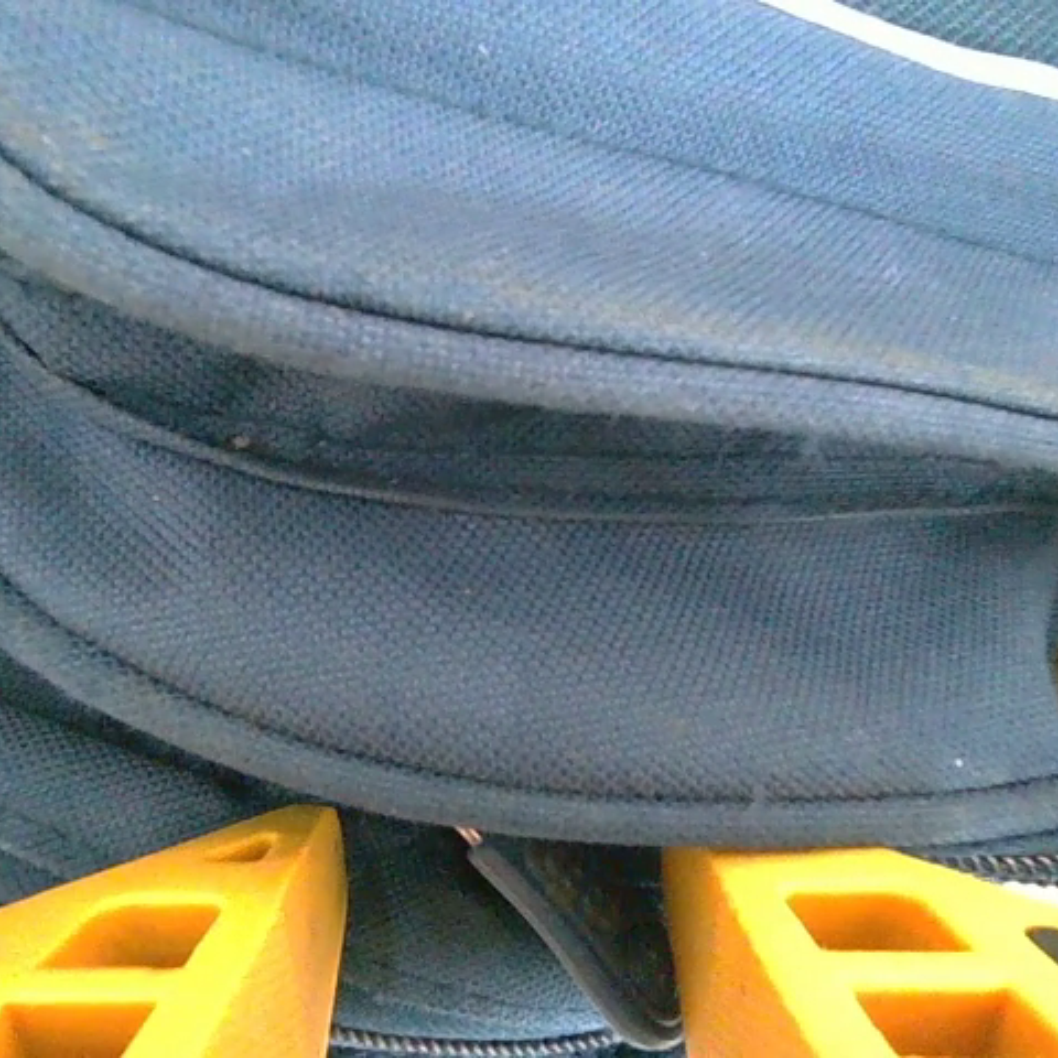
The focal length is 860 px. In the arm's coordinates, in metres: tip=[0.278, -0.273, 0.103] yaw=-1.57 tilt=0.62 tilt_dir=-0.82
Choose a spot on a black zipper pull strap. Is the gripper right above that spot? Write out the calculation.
Black zipper pull strap: pixel (563, 951)
Going straight down, the gripper lands at: (494, 837)
Offset right in the image ≈ 0.002 m
Offset up in the image ≈ -0.008 m
Image right, in the arm's axes = (cos(yaw), sin(yaw)) = (cos(-1.57), sin(-1.57)) = (0.001, -1.000)
Image up, in the arm's axes = (-sin(yaw), cos(yaw)) = (1.000, 0.001)
Move = offset right × image right + offset up × image up = 0.002 × (0.001, -1.000) + (-0.008) × (1.000, 0.001) = (-0.008, -0.002) m
Goal = tip + move = (0.278, -0.273) + (-0.008, -0.002) = (0.270, -0.275) m
Distance to move = √((-0.008)² + (-0.002)²) = 0.008 m
Lined up (within 0.02 m)? 0.008 < 0.02, so yes
